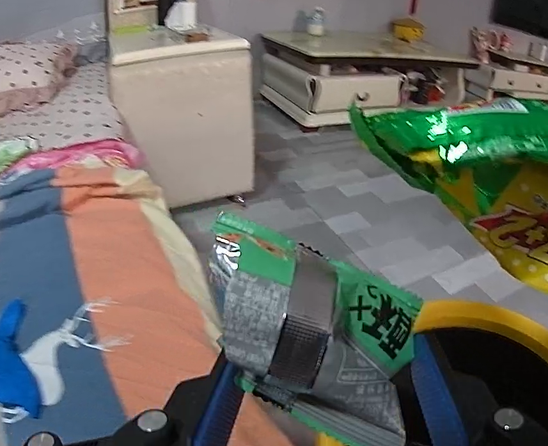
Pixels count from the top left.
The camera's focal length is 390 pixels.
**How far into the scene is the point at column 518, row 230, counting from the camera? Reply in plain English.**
That's 16.7 centimetres.

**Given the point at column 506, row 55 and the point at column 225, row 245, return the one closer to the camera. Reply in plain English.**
The point at column 225, row 245 is closest.

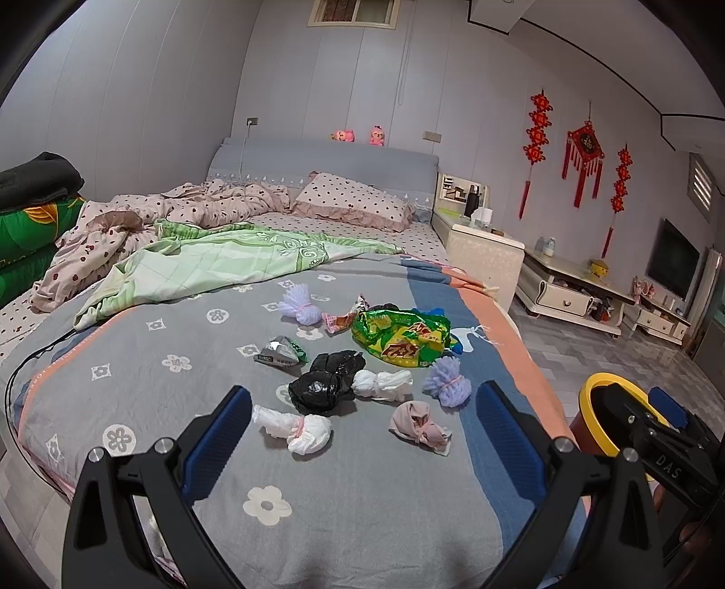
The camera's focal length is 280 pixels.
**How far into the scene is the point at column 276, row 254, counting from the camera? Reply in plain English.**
That's 80.8 centimetres.

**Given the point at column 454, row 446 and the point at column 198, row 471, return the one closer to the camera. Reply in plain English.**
The point at column 198, row 471 is closest.

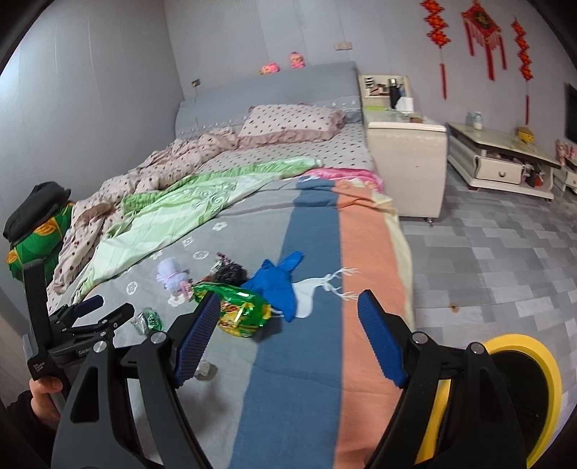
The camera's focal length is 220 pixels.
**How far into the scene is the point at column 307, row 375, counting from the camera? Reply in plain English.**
That's 25.8 centimetres.

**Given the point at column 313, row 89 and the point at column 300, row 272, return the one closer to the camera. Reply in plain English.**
The point at column 300, row 272 is closest.

